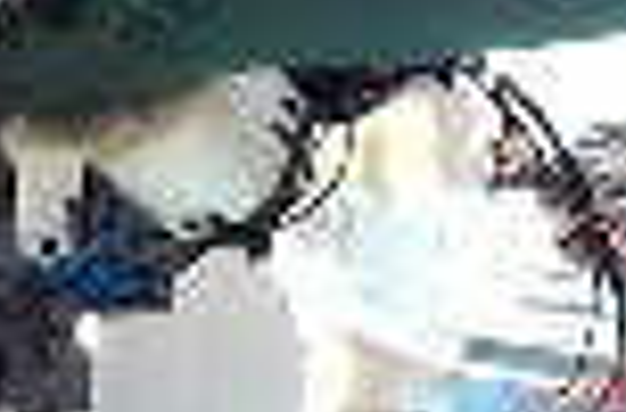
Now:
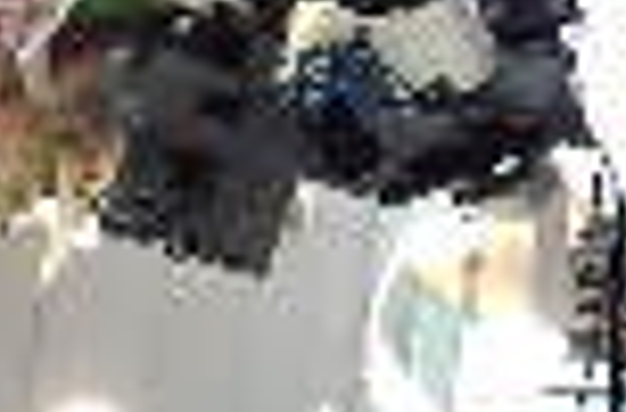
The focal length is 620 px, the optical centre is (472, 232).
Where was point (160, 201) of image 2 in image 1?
moved
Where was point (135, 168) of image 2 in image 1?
moved
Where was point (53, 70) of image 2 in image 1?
moved
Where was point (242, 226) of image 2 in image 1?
moved
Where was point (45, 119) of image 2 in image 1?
moved
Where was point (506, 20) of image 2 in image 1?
moved
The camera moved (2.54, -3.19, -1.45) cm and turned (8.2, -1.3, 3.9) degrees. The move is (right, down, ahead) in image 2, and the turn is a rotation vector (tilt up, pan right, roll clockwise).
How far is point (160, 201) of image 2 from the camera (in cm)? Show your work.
Match in image 1: it moved, so can't triangulate
Estimated depth ≈ 20.1 cm
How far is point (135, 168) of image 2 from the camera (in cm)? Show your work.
Match in image 1: it moved, so can't triangulate
Estimated depth ≈ 19.9 cm
